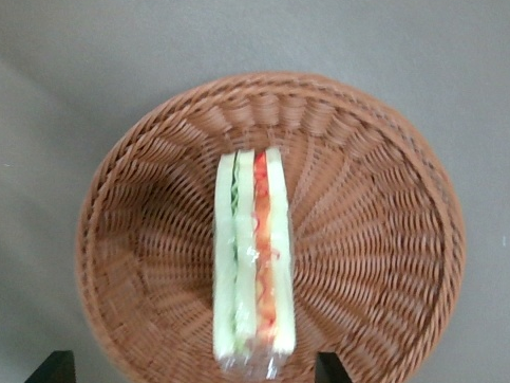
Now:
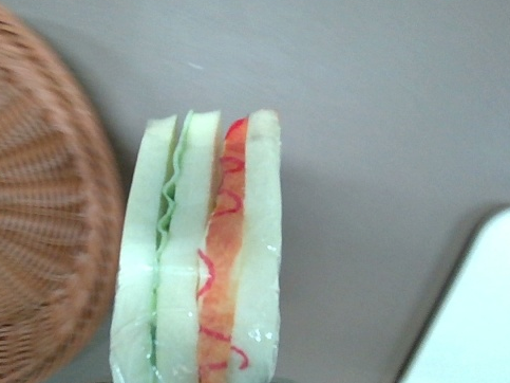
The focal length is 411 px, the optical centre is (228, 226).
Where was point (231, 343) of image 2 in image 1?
moved
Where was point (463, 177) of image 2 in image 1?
out of view
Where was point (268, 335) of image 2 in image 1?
moved
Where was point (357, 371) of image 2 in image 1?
out of view
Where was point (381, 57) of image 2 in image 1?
out of view
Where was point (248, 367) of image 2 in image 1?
moved
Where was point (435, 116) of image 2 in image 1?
out of view
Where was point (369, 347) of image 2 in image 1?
out of view
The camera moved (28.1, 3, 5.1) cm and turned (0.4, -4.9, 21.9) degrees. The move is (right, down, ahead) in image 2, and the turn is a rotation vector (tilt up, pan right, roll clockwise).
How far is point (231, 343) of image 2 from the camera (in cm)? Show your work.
Same point in image 1: it moved, so can't triangulate
Depth by eye ≈ 11.4 cm
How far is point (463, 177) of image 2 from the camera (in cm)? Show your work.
Same point in image 1: out of view, so can't triangulate
Depth by eye ≈ 30.9 cm
